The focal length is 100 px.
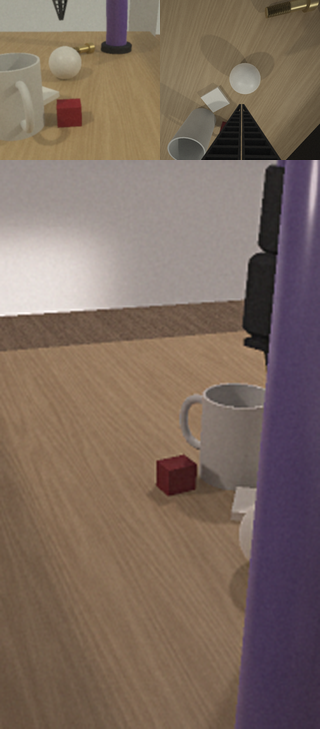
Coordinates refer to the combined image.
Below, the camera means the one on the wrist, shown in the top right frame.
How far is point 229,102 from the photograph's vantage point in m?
0.279

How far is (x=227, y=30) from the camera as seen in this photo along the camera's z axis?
22.9 centimetres

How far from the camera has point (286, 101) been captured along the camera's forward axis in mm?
286

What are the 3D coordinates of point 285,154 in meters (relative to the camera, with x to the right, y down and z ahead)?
(0.154, 0.257, 0.356)

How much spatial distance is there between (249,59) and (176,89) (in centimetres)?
20.9

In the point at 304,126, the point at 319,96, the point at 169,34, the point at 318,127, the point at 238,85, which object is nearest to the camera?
the point at 238,85

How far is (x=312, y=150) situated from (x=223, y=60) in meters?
0.634

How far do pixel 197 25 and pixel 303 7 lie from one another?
0.215 metres

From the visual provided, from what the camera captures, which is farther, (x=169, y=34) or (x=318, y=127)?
(x=318, y=127)

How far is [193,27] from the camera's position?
22.7cm

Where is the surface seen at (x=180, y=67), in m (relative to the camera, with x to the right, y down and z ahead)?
(-0.148, -0.032, 0.257)

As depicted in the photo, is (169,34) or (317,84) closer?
(169,34)

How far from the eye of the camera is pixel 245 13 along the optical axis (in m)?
0.218

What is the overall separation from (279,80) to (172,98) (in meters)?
0.292

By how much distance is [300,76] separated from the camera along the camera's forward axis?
26.2 cm

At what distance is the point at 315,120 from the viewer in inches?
12.09

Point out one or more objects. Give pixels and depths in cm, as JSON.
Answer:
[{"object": "ball", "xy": [245, 78], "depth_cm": 19.5}, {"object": "mug", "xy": [195, 131], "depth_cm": 22.2}, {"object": "bolt", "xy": [291, 7], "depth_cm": 19.2}, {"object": "tile", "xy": [215, 99], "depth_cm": 27.5}]

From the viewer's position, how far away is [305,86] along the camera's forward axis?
0.889 feet
